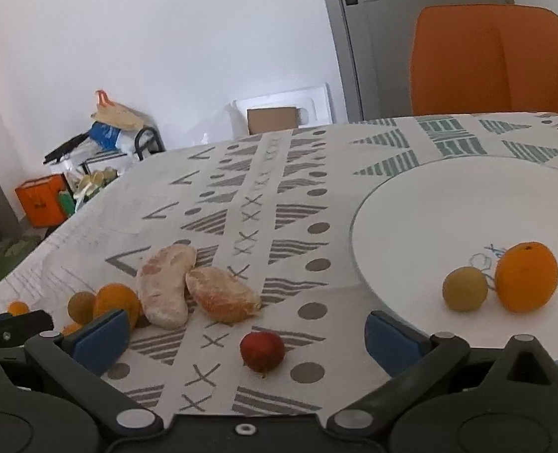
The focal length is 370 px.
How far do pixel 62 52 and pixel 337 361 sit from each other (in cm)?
224.2

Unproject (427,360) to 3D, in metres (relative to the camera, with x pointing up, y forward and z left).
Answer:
(-0.031, 0.078, -0.035)

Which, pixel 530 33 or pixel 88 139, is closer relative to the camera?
pixel 530 33

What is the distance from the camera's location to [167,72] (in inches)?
67.60

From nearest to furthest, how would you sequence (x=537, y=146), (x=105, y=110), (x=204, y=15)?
1. (x=537, y=146)
2. (x=204, y=15)
3. (x=105, y=110)

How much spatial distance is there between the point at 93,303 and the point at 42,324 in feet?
0.156

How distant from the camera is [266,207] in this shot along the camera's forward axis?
351 millimetres

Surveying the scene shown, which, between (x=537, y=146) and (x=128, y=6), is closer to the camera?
(x=537, y=146)

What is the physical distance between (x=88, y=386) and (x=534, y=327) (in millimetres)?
217

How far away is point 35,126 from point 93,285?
2.342 meters

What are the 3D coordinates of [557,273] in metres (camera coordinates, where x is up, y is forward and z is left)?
(-0.027, 0.170, -0.164)

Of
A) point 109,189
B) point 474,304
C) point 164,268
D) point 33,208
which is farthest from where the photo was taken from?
point 33,208

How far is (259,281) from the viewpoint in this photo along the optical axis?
27.4 centimetres

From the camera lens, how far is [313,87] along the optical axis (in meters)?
1.643

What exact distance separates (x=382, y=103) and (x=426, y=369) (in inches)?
67.87

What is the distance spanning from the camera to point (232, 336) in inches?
9.12

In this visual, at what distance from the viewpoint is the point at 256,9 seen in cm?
148.0

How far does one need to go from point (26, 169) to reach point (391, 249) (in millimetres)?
2784

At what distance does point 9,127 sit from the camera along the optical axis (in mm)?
2041

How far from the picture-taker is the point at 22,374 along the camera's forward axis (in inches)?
2.68

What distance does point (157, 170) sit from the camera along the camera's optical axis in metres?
0.538

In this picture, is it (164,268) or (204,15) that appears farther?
(204,15)

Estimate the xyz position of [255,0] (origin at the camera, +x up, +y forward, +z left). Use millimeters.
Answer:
(1023, 1454, 88)
